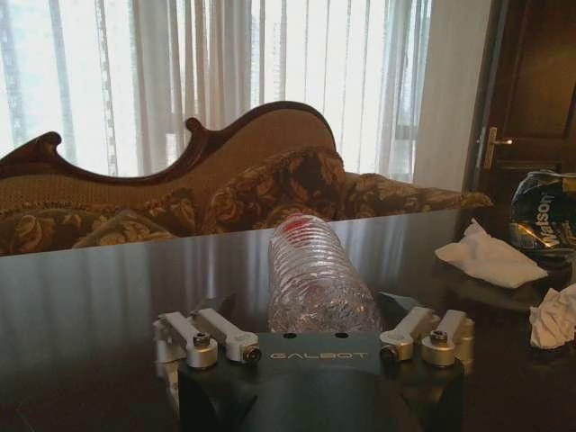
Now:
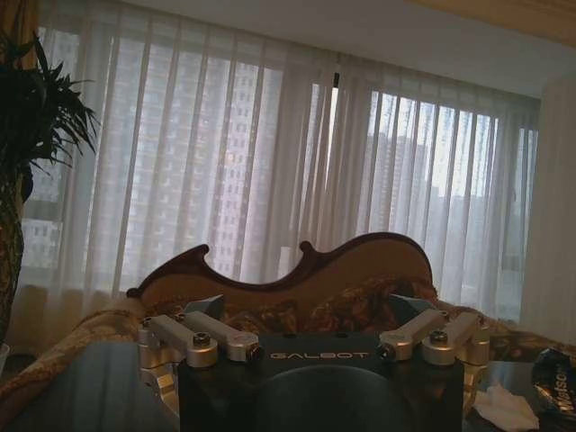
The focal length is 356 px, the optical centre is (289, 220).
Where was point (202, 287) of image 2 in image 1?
[60, 188]
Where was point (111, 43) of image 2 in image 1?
out of view
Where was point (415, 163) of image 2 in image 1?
[309, 21]
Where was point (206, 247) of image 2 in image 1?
[56, 135]
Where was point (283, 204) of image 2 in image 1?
[158, 78]
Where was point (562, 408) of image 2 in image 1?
[546, 245]
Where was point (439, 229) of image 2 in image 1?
[337, 100]
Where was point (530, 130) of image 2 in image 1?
out of view
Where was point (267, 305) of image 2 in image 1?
[155, 199]
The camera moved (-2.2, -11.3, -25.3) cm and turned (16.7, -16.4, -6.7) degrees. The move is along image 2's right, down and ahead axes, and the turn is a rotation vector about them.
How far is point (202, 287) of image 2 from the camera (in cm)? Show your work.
Match in image 1: (60, 188)
Lens distortion: small
Without the rotation = (60, 188) rotated by (-16.7, 16.4, 6.7) degrees = (183, 273)
Disparity in x = 183 − 202 = -19 px
Pixels from centre = 183 − 289 = -106 px
Depth = (focal length × move right − pixels from centre × move ahead) ÷ disparity = (356 × (-2.2) − (-106) × (-25.3)) ÷ (-19) = (-783.2 − 2681.8) ÷ (-19) = -3465 ÷ (-19) = 182.4 cm
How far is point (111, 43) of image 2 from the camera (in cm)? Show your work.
Match in image 1: out of view, so can't triangulate
Depth by eye ≈ 230.0 cm
